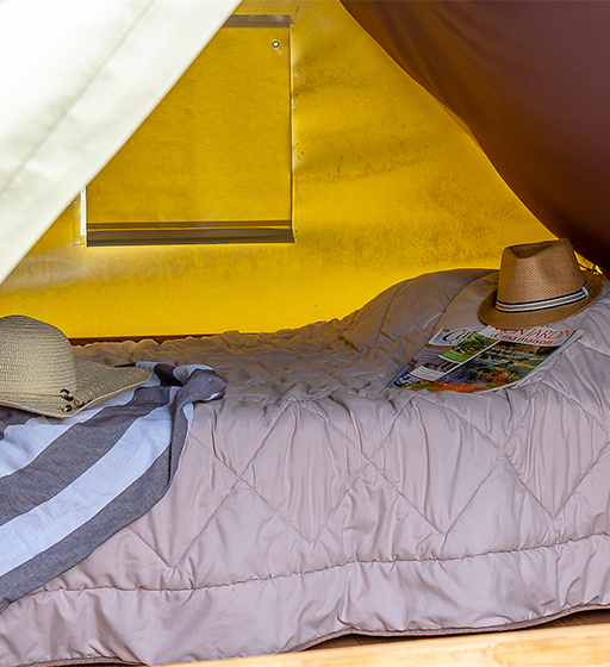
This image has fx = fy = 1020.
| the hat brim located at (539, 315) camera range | 83.7 inches |
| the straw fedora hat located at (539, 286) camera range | 84.6 inches |
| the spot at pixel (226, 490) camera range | 64.5 inches |
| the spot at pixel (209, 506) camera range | 64.0 inches |
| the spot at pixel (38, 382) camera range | 65.3 inches |
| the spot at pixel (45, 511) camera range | 61.3 inches |
